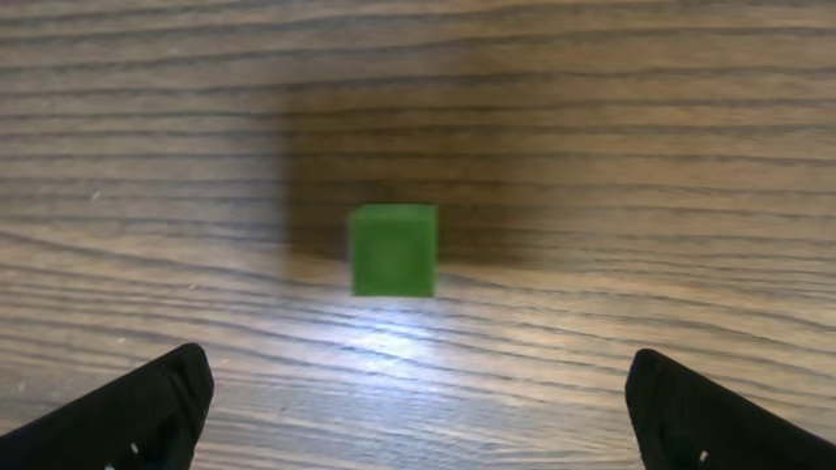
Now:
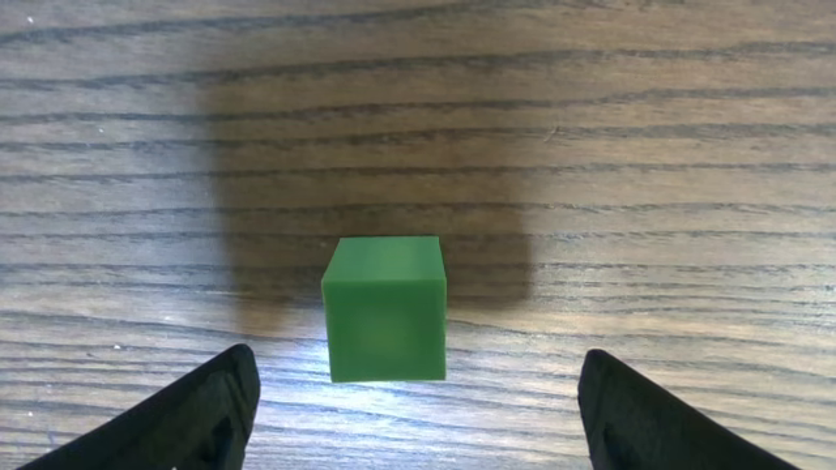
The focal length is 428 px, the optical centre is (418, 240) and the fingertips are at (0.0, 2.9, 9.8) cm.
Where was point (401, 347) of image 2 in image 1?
[401, 269]
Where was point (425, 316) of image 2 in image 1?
[419, 245]
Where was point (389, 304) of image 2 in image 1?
[396, 235]
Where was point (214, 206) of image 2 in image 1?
[275, 179]
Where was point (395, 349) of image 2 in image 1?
[397, 270]
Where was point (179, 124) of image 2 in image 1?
[256, 120]
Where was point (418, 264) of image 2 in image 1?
[418, 212]
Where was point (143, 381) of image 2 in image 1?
[207, 316]
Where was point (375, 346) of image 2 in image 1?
[383, 267]
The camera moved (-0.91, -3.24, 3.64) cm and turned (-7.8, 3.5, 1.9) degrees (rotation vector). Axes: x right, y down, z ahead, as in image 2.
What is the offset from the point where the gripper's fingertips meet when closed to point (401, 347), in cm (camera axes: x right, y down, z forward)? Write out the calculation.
Match in image 1: (401, 269)
Lens distortion: small
With the camera's turn undone = (401, 269) rotated by (7.8, -3.5, -1.9) degrees = (375, 212)
Disparity in y = 212 − 347 = -135 px
Pixels from centre = 212 − 240 = -28 px
Depth = (focal length × move down − pixels from centre × move ahead) / disparity = (428 × (-3.24) − (-28) × 3.64) / (-135) = (-1386.72 − (-101.92)) / (-135) = -1284.8 / (-135) = 9.5 cm
Right of the camera = (x − centre x) × depth / focal length = (401 − 418) × 9.5 / 428 = -0.4 cm
Down from the camera = (y − centre y) × depth / focal length = (347 − 240) × 9.5 / 428 = 2.4 cm
From the fingertips = (right, down, depth) − fingertips = (-0.4, 2.4, 9.5) − (0.0, 2.9, 9.8) = (-0.4, -0.5, -0.3) cm
Between the fingers? yes
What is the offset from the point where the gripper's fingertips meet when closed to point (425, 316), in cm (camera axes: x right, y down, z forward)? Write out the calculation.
Match in image 1: (419, 245)
Lens distortion: small
With the camera's turn undone = (419, 245) rotated by (7.8, -3.5, -1.9) degrees = (392, 187)
Disparity in y = 187 − 316 = -129 px
Pixels from centre = 187 − 240 = -53 px
Depth = (focal length × move down − pixels from centre × move ahead) / disparity = (428 × (-3.24) − (-53) × 3.64) / (-129) = (-1386.72 − (-192.92)) / (-129) = -1193.8 / (-129) = 9.3 cm
Right of the camera = (x − centre x) × depth / focal length = (425 − 418) × 9.3 / 428 = 0.2 cm
Down from the camera = (y − centre y) × depth / focal length = (316 − 240) × 9.3 / 428 = 1.7 cm
From the fingertips = (right, down, depth) − fingertips = (0.2, 1.7, 9.3) − (0.0, 2.9, 9.8) = (0.2, -1.2, -0.5) cm
Between the fingers? maybe
